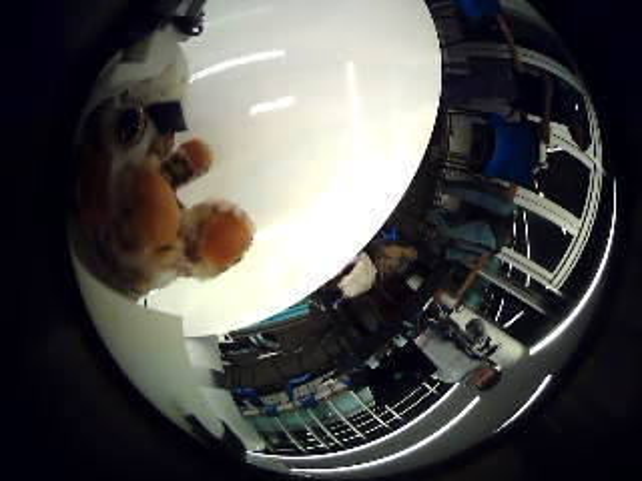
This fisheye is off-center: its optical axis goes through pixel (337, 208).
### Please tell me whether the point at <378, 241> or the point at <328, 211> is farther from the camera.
The point at <378, 241>

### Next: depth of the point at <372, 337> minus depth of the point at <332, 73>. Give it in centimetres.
Approximately 53.2 centimeters

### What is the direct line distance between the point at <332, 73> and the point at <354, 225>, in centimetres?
Approximately 21.5 centimeters

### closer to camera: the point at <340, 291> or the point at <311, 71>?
The point at <311, 71>

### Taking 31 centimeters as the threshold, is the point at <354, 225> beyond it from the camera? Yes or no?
No

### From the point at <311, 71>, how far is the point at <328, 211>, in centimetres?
Approximately 17.3 centimeters

